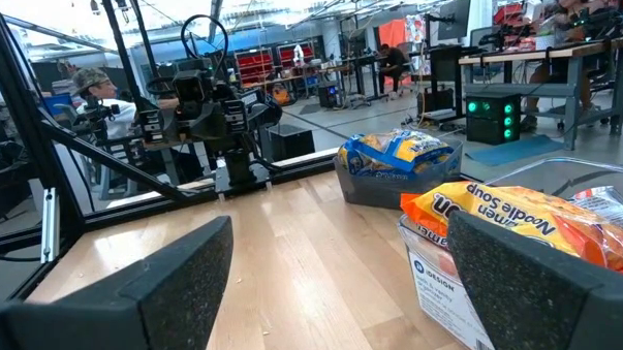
### the depth at the spot at pixel (508, 33)? Round it.
Approximately 3.7 m.

### I want to know how far the spot at pixel (405, 83) is from the camera. Round it.
5.8 m, roughly.

### Which sits closer to the camera, the spot at pixel (490, 66) or the spot at pixel (249, 65), in this frame?
Looks like the spot at pixel (490, 66).

### If you stretched a string from the spot at pixel (508, 33) straight to the spot at pixel (588, 43), how long would it be? Round it.
1.1 m

### Let me know the depth of the spot at pixel (189, 95). Round it.
Approximately 0.6 m.

